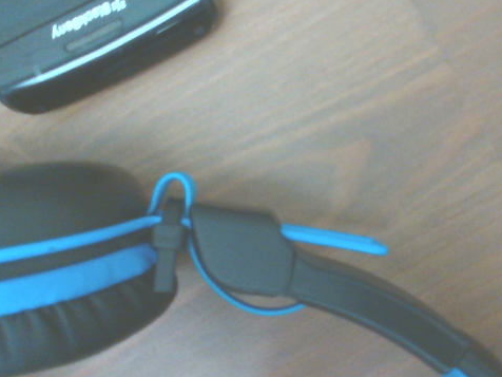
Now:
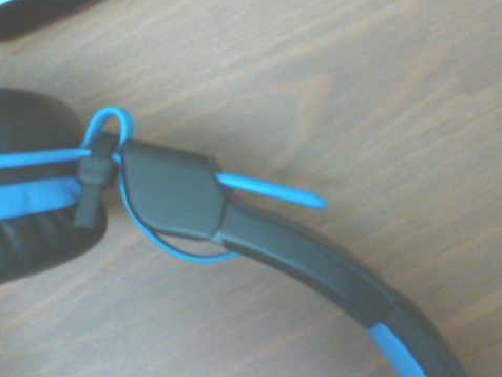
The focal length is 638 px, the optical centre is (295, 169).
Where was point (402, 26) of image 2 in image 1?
[438, 95]
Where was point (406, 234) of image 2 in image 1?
[444, 299]
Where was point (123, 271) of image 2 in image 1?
[168, 332]
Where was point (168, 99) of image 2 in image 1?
[210, 167]
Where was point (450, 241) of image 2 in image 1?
[488, 305]
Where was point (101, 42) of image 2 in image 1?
[145, 112]
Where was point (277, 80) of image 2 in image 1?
[316, 148]
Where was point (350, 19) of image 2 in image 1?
[387, 88]
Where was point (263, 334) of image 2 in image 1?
out of view
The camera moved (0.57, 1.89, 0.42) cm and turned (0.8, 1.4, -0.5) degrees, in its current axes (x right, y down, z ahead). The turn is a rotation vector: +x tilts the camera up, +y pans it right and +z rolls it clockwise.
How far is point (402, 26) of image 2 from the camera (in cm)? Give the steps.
Same point in image 1: (438, 95)
Lens distortion: small
Without the rotation = (438, 95) rotated by (-0.8, -1.4, 0.5) degrees = (422, 106)
Parallax in y = 106 - 26 = 80 px
Pixels from centre = 106 - 169 = -63 px
Depth = (focal length * move down - pixels from centre * move ahead) / parallax = (638 * 1.89 - (-63) * 0.42) / 80 = (1205.82 - (-26.46)) / 80 = 1232.28 / 80 = 15.4 cm
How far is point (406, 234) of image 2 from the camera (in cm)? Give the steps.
Same point in image 1: (444, 299)
Lens distortion: small
Without the rotation = (444, 299) rotated by (-0.8, -1.4, 0.5) degrees = (427, 309)
Parallax in y = 309 - 234 = 75 px
Pixels from centre = 309 - 169 = 140 px
Depth = (focal length * move down - pixels from centre * move ahead) / parallax = (638 * 1.89 - 140 * 0.42) / 75 = (1205.82 - 58.8) / 75 = 1147.02 / 75 = 15.3 cm
